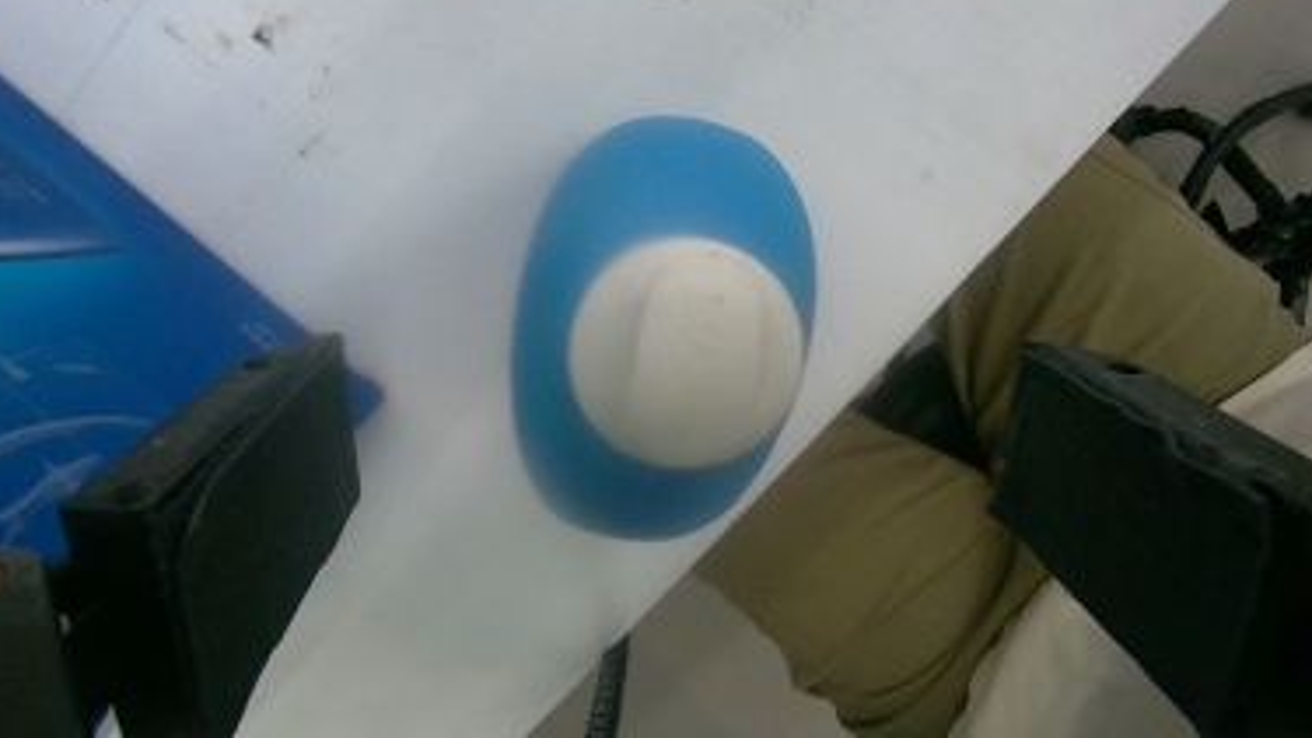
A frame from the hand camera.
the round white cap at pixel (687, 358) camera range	97 mm
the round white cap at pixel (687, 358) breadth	32 mm
